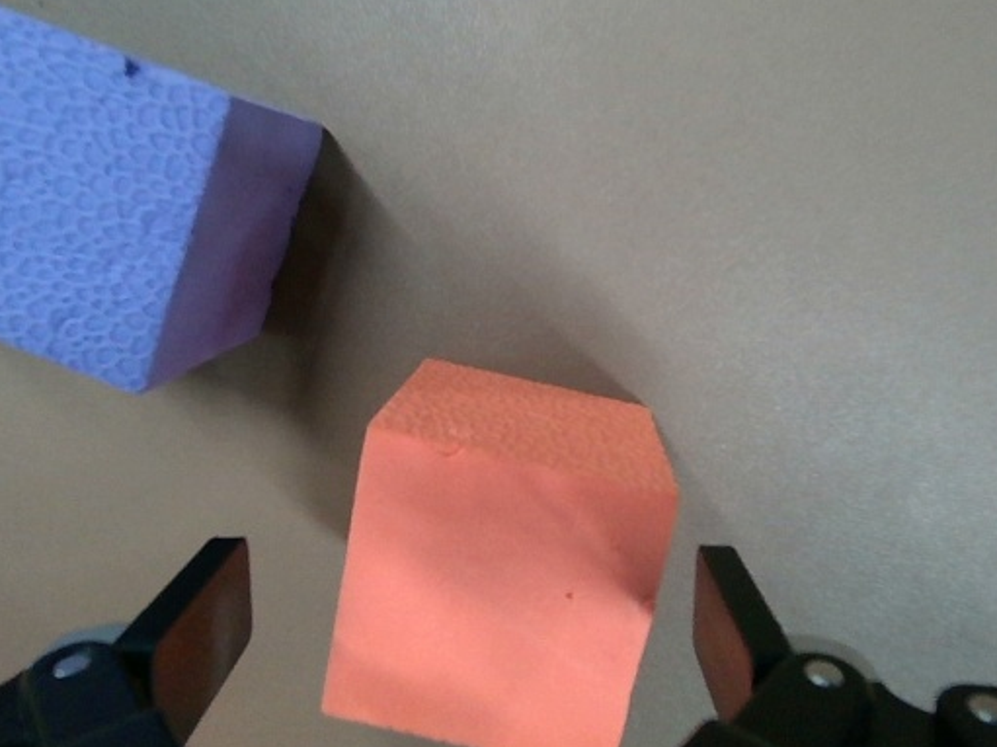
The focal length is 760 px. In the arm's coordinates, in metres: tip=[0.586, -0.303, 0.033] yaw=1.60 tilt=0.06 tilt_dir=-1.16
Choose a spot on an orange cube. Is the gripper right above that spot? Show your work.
Orange cube: at (498, 580)
Where the gripper would land: (473, 582)
Offset right in the image ≈ 0.007 m
Offset up in the image ≈ 0.011 m
Image right, in the arm's axes = (cos(yaw), sin(yaw)) = (cos(1.60), sin(1.60)) = (-0.029, 1.000)
Image up, in the arm's axes = (-sin(yaw), cos(yaw)) = (-1.000, -0.029)
Move = offset right × image right + offset up × image up = 0.007 × (-0.029, 1.000) + 0.011 × (-1.000, -0.029) = (-0.011, 0.007) m
Target = tip + move = (0.586, -0.303) + (-0.011, 0.007) = (0.575, -0.296) m
Distance to move = √((-0.011)² + 0.007²) = 0.013 m
Lined up (within 0.02 m)? 0.013 < 0.02, so yes
